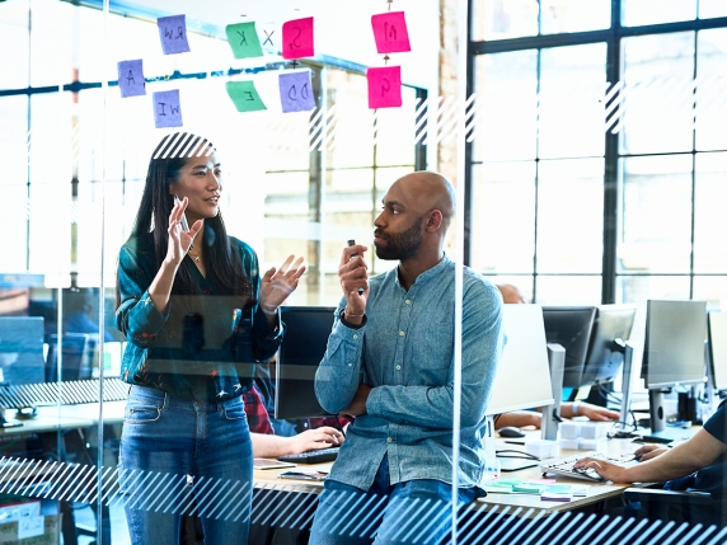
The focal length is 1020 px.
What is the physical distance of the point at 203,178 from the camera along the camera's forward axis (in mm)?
3164

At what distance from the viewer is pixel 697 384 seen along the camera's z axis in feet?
9.77

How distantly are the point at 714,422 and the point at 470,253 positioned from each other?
28.5 inches

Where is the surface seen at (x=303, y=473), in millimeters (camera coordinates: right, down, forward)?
(-174, 579, 2965)

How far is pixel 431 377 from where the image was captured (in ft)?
8.51

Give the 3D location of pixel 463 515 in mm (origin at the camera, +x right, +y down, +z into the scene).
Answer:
(255, 620, 2608)

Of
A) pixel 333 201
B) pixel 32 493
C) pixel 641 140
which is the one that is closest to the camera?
pixel 641 140

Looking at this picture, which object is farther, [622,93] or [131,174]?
[131,174]

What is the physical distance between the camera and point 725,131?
7.52ft

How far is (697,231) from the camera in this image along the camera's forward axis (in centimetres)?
234

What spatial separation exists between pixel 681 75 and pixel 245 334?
1.45m

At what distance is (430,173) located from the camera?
2689 mm

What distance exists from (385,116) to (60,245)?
1492 millimetres

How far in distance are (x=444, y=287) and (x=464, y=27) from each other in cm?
68

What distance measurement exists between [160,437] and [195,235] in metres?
0.61

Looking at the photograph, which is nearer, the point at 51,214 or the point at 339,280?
the point at 339,280

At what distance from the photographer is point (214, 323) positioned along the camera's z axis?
10.2 ft

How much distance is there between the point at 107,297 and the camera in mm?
3491

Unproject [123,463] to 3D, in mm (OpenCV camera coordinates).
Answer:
(-770, 613, 3332)

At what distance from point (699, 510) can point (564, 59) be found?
113 cm

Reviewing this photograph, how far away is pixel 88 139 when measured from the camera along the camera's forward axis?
141 inches

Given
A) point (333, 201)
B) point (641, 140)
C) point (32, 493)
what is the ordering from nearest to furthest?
point (641, 140) < point (333, 201) < point (32, 493)

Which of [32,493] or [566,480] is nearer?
[566,480]
